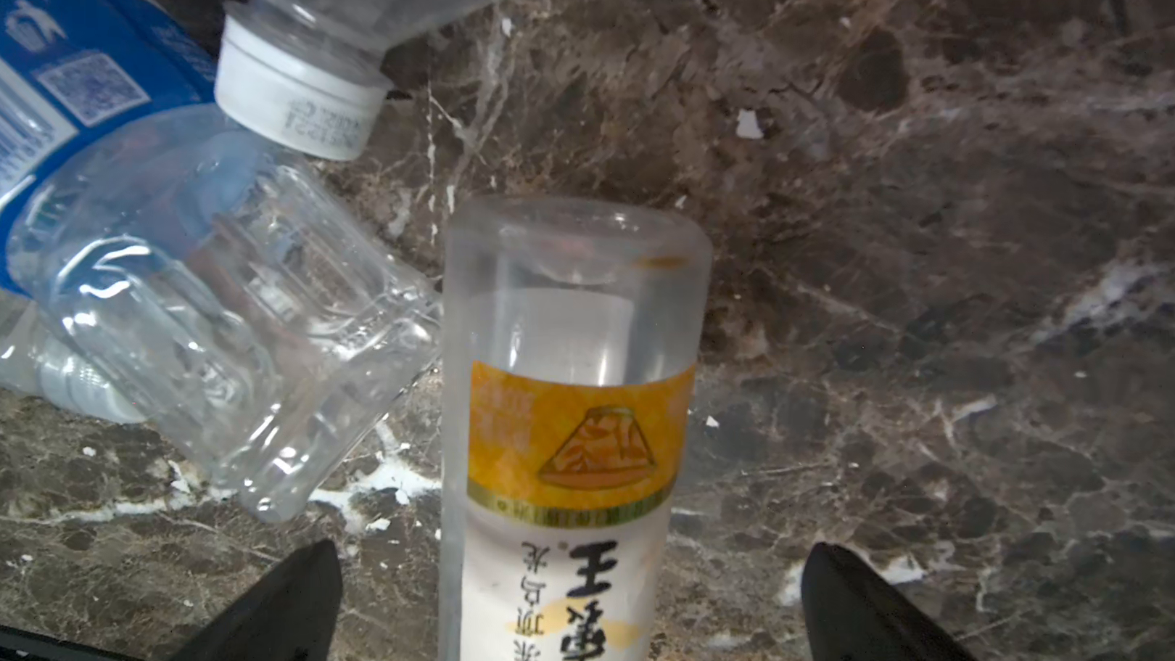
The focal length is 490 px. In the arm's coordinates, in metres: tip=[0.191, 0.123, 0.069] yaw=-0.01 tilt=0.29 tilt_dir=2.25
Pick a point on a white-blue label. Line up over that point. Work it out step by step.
White-blue label: pixel (29, 51)
Spot straight below the gripper: (564, 560)
Error right in the image ≈ -0.099 m
Error up in the image ≈ 0.091 m
Image right, in the arm's axes = (cos(yaw), sin(yaw)) = (cos(-0.01), sin(-0.01)) = (1.000, -0.010)
Image up, in the arm's axes = (-sin(yaw), cos(yaw)) = (0.010, 1.000)
Move = error right × image right + error up × image up = -0.099 × (1.000, -0.010) + 0.091 × (0.010, 1.000) = (-0.098, 0.092) m
Target = tip + move = (0.191, 0.123) + (-0.098, 0.092) = (0.093, 0.215) m
Distance to move = √((-0.098)² + 0.092²) = 0.134 m
Lined up before moving (within 0.02 m)? 0.134 ≥ 0.02, so no
